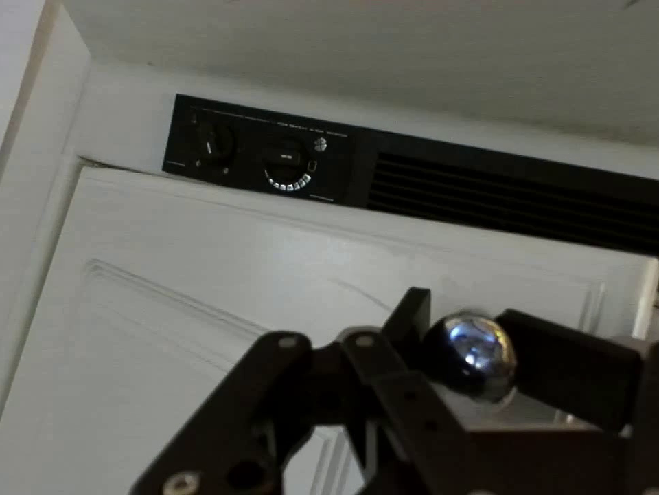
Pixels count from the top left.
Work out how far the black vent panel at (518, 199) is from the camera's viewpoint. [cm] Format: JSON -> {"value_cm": 25.2}
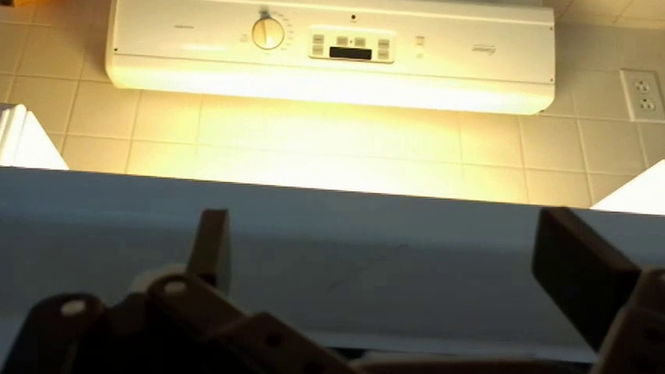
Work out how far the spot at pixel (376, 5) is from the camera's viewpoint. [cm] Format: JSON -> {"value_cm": 97.6}
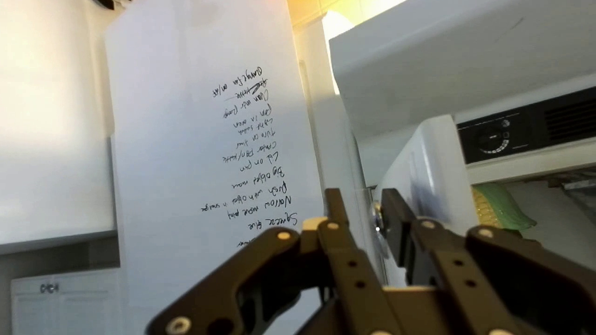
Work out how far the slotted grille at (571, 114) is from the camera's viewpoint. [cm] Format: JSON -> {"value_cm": 36.2}
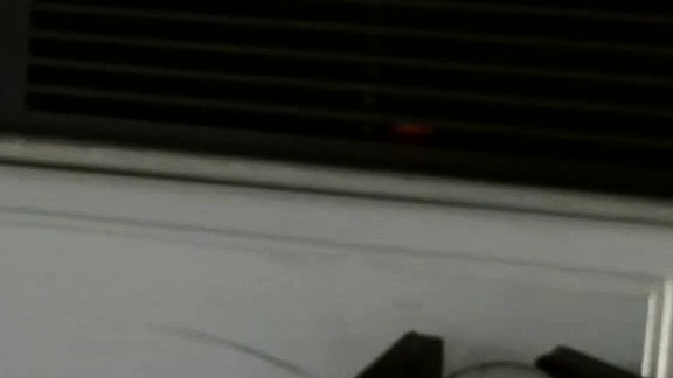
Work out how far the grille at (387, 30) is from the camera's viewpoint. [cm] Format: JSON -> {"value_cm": 17.7}
